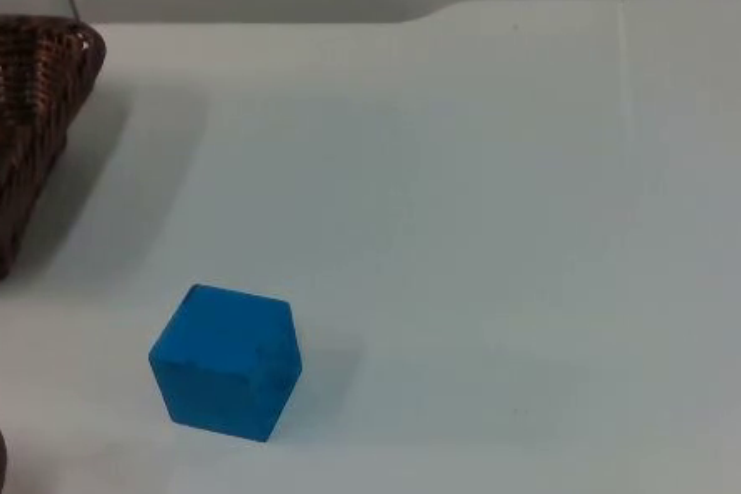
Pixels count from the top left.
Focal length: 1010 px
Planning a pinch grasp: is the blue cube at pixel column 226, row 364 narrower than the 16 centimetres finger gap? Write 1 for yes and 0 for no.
1
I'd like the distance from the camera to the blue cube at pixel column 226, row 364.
448 millimetres, roughly.
